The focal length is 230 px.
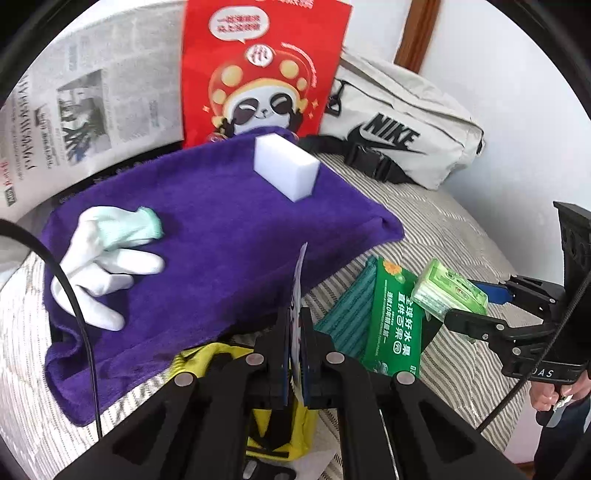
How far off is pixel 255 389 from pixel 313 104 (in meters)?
0.370

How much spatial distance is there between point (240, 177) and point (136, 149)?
143mm

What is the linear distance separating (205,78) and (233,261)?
22.3cm

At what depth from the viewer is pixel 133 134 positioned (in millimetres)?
189

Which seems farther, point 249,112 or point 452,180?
point 452,180

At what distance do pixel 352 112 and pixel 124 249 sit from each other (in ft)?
1.196

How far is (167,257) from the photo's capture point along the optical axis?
0.609 ft

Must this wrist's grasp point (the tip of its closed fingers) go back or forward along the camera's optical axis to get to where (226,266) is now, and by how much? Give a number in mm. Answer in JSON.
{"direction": "forward", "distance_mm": 63}

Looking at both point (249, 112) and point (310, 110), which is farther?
point (310, 110)

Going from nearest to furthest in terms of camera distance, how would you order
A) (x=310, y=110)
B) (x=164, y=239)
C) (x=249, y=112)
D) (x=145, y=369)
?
1. (x=145, y=369)
2. (x=164, y=239)
3. (x=249, y=112)
4. (x=310, y=110)

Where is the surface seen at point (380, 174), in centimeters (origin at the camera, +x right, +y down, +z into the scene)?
(14.4, -13.4, 33.3)

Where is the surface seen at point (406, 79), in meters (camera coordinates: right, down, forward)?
(0.198, -0.308, 0.266)

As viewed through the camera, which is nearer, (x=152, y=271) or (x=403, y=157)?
(x=152, y=271)

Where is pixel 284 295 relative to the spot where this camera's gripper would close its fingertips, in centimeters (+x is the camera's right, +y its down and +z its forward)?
(-0.6, -0.4, 4.2)

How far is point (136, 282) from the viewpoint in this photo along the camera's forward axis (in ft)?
0.538

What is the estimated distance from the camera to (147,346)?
0.376 ft

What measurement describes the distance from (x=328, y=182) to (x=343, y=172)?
9.8cm

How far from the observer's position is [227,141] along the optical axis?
26.3cm

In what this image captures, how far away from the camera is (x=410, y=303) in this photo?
0.595 feet

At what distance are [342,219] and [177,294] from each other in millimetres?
187

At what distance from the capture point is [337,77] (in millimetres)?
275

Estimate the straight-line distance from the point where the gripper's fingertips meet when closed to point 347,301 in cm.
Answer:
6.6

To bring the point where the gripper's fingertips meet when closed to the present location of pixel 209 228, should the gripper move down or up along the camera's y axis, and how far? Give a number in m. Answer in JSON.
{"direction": "up", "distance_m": 0.063}

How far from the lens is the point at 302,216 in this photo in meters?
0.246

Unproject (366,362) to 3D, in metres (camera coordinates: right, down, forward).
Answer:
(0.053, 0.075, 0.142)

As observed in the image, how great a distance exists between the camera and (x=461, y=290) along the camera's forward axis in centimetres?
14.7

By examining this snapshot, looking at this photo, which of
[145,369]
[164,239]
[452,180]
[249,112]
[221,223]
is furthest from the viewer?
[452,180]
